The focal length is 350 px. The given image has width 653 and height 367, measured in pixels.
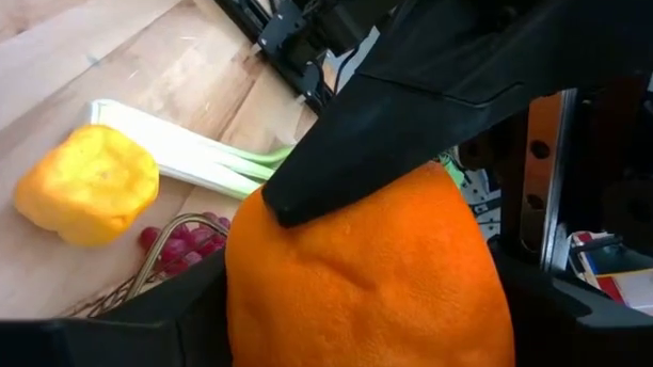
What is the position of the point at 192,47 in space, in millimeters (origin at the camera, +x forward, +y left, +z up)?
(427, 166, 169)

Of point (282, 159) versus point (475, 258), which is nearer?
point (475, 258)

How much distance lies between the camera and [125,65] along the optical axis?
34.0 cm

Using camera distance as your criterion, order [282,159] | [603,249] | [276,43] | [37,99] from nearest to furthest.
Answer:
[37,99]
[282,159]
[276,43]
[603,249]

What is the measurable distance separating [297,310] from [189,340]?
0.020 meters

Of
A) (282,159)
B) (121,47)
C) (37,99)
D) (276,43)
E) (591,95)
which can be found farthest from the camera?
(276,43)

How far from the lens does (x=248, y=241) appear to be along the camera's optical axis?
73 millimetres

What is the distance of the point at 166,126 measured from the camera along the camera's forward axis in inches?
12.06

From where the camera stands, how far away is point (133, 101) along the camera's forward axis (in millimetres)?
332

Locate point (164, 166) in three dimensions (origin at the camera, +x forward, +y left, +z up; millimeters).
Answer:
(299, 141, 14)

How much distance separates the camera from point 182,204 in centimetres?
33.0

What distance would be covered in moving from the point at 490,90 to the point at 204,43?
1.507ft

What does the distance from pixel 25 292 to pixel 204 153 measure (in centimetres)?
17.1

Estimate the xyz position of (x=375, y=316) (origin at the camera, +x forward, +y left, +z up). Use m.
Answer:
(0.061, -0.009, -0.024)

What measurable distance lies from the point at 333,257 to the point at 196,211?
11.99 inches

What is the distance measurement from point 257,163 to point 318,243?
350 mm

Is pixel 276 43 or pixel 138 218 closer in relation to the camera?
pixel 138 218

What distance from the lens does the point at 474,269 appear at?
6.3 cm

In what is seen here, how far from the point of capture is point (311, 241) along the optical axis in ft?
0.220

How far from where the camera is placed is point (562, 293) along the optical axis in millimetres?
67

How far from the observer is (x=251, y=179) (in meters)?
0.387

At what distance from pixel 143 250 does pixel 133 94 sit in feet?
0.513
